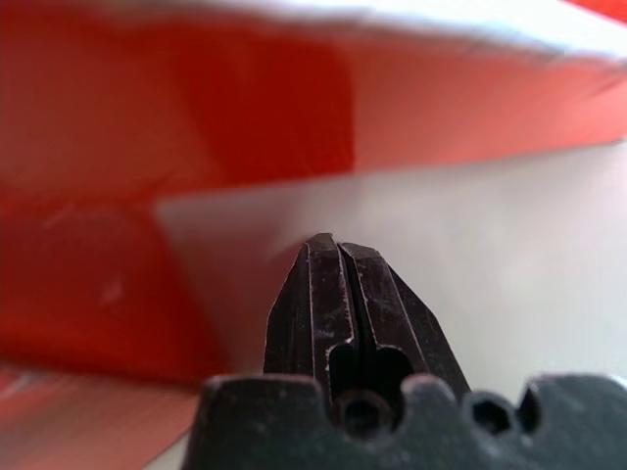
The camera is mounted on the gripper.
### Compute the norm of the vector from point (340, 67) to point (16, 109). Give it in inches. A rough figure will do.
3 inches.

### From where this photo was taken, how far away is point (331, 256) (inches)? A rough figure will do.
3 inches.

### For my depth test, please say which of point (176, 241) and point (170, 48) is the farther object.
Point (176, 241).

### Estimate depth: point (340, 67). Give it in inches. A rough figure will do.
3 inches.

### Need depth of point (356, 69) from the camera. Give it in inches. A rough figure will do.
3 inches.

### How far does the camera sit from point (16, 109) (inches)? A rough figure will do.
3 inches.

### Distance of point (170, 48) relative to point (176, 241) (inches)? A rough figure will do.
2 inches.

